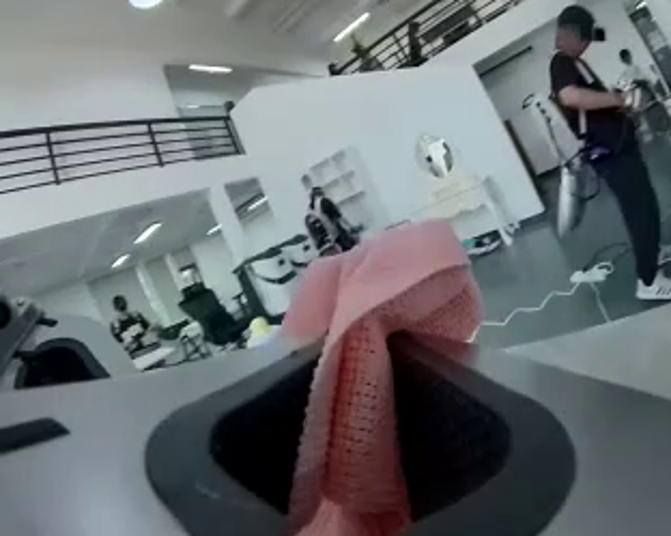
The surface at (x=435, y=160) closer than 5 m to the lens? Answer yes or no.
yes
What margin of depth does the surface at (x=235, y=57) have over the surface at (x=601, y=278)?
3.94 m
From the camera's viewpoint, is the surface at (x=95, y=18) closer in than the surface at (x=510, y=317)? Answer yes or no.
no
